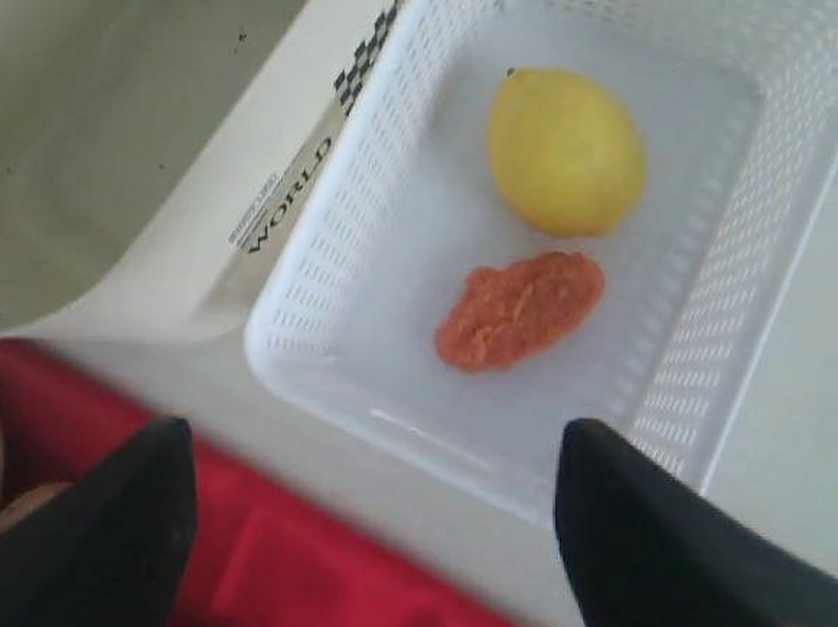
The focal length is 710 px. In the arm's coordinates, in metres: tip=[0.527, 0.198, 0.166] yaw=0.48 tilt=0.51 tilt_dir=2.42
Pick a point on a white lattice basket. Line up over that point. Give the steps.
White lattice basket: at (720, 69)
Going straight down, the gripper lands at: (454, 403)
Gap right in the image ≈ 0.111 m
Gap up in the image ≈ 0.144 m
Image right, in the arm's axes = (cos(yaw), sin(yaw)) = (cos(0.48), sin(0.48)) = (0.887, 0.462)
Image up, in the arm's axes = (-sin(yaw), cos(yaw)) = (-0.462, 0.887)
Move = gap right × image right + gap up × image up = 0.111 × (0.887, 0.462) + 0.144 × (-0.462, 0.887) = (0.032, 0.179) m
Goal = tip + move = (0.527, 0.198) + (0.032, 0.179) = (0.559, 0.377) m
Distance to move = √(0.032² + 0.179²) = 0.182 m
Lined up to begin with (within 0.02 m)? 0.182 ≥ 0.02, so no
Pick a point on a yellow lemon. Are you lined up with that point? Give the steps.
Yellow lemon: at (567, 149)
Going straight down, the gripper lands at: (454, 403)
Gap right in the image ≈ 0.044 m
Gap up in the image ≈ 0.097 m
Image right, in the arm's axes = (cos(yaw), sin(yaw)) = (cos(0.48), sin(0.48)) = (0.887, 0.462)
Image up, in the arm's axes = (-sin(yaw), cos(yaw)) = (-0.462, 0.887)
Move = gap right × image right + gap up × image up = 0.044 × (0.887, 0.462) + 0.097 × (-0.462, 0.887) = (-0.006, 0.106) m
Goal = tip + move = (0.527, 0.198) + (-0.006, 0.106) = (0.521, 0.304) m
Distance to move = √((-0.006)² + 0.106²) = 0.106 m
Lined up (within 0.02 m)? 0.106 ≥ 0.02, so no
